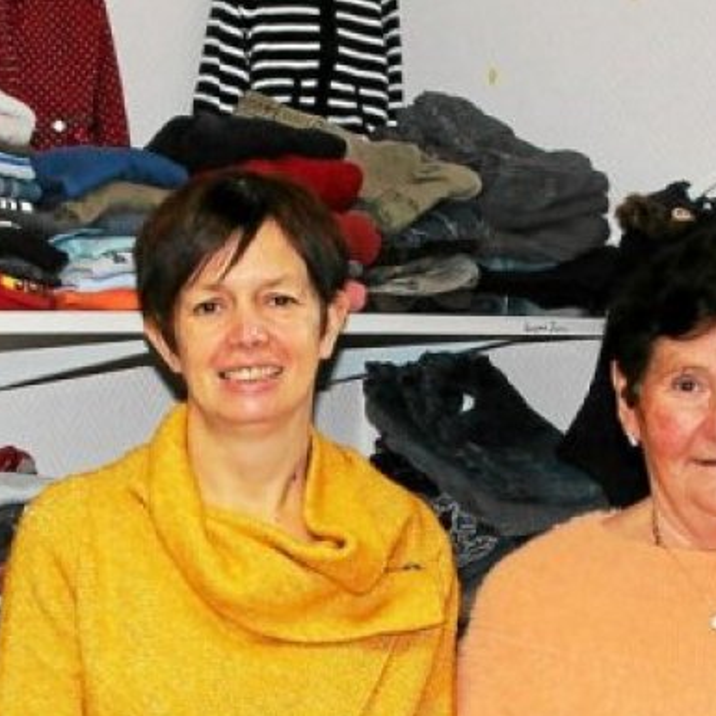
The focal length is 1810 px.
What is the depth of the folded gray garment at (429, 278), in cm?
281.6
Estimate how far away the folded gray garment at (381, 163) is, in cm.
278.9
